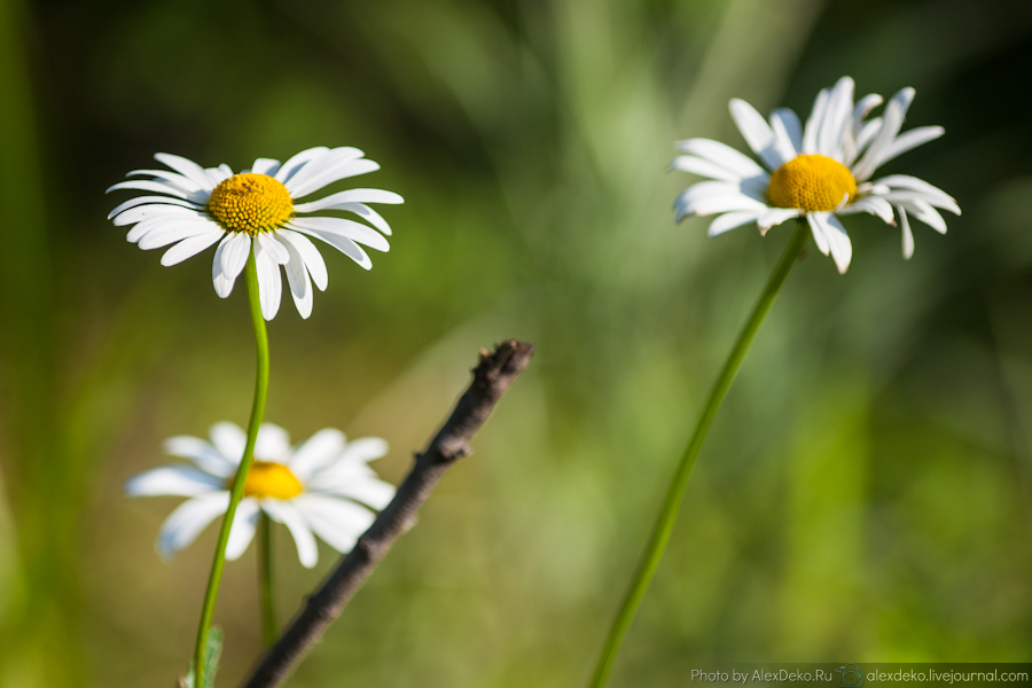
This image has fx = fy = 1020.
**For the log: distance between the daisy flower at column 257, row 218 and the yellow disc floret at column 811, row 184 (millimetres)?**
96 mm.

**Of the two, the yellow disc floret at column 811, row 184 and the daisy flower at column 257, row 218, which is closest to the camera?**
The daisy flower.

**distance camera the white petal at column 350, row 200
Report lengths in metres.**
0.149 m.

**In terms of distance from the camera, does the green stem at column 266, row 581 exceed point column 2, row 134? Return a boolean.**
False

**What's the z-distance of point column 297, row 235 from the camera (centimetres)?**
15.3 cm.

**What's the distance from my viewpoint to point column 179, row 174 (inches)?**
6.5 in.

